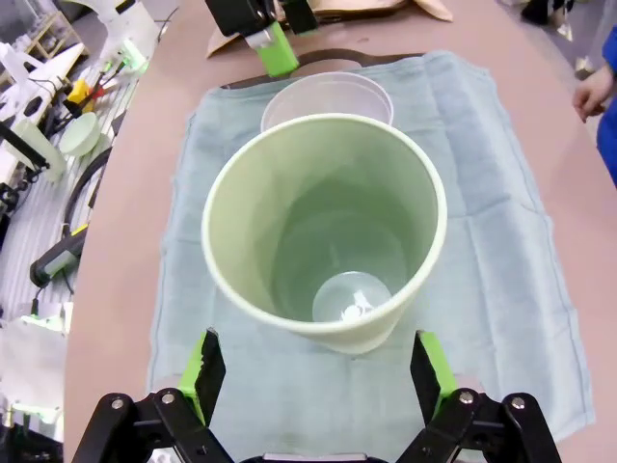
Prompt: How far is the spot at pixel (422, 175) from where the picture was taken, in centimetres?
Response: 12.3 cm

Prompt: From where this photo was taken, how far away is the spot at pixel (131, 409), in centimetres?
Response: 8.4 cm

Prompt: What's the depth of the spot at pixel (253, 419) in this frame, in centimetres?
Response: 23.5 cm

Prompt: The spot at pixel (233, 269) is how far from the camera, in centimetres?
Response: 13.1 cm

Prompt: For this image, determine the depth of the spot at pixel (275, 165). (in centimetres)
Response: 14.8 cm

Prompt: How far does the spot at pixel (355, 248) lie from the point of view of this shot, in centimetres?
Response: 22.6 cm

